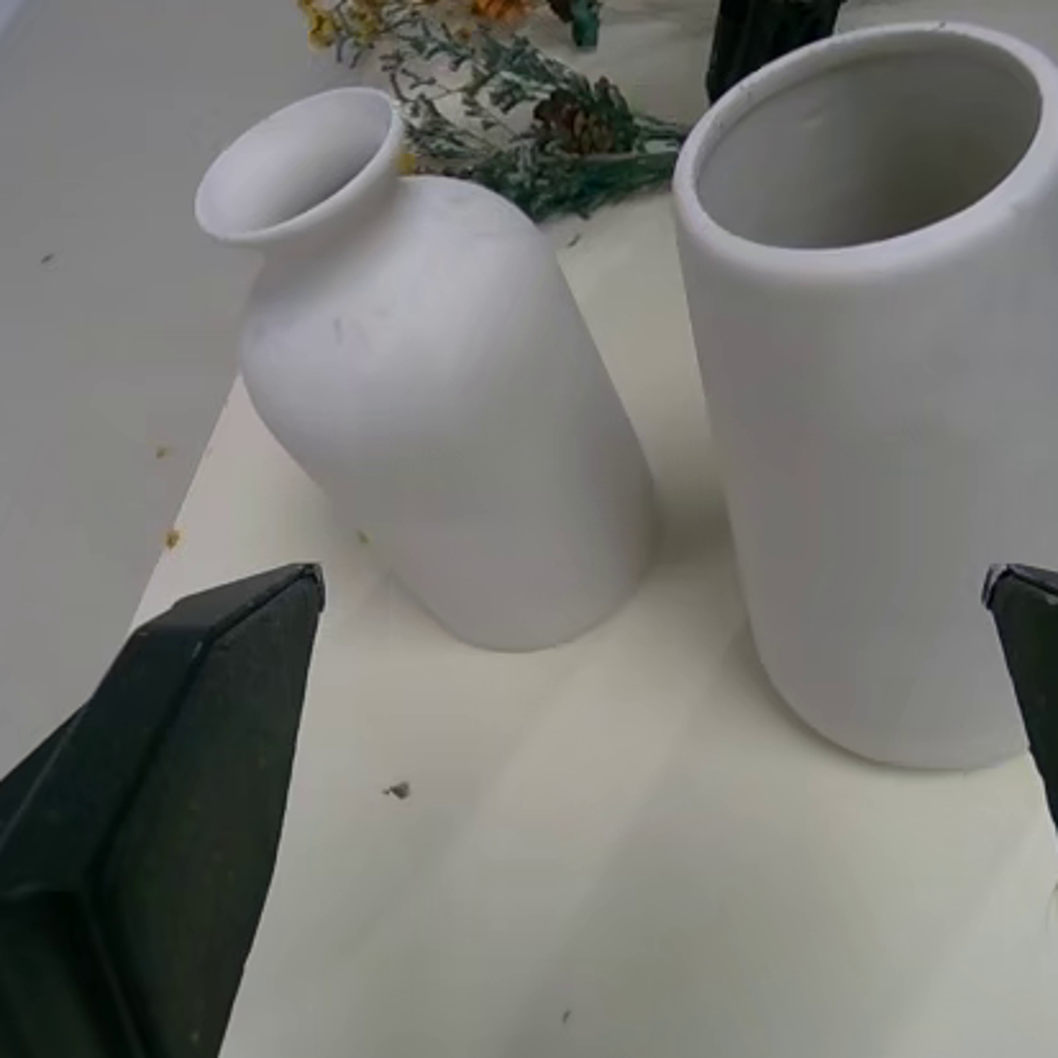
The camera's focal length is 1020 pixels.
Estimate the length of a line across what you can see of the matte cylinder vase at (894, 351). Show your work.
Physical span ≈ 13.8 cm
Edges: (865, 32), (933, 767)
Apparent span = √((933 - 865)² + (767 - 32)²) = 738 px
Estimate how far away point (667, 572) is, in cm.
26.5
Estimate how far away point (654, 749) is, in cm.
23.7
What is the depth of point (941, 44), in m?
0.150
